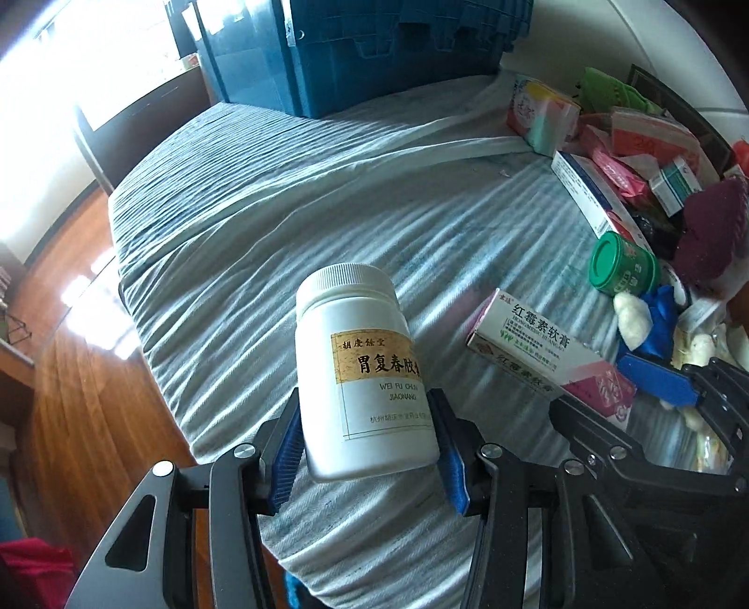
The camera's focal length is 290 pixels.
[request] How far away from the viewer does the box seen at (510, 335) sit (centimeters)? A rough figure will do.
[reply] I'd estimate 12 centimeters.
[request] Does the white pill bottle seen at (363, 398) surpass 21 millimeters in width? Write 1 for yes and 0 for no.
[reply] 1
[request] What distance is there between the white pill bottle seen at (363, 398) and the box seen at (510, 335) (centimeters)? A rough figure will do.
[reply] Straight line: 8 centimeters.
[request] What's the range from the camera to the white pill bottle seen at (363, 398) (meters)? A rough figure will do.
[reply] About 0.08 meters from the camera.
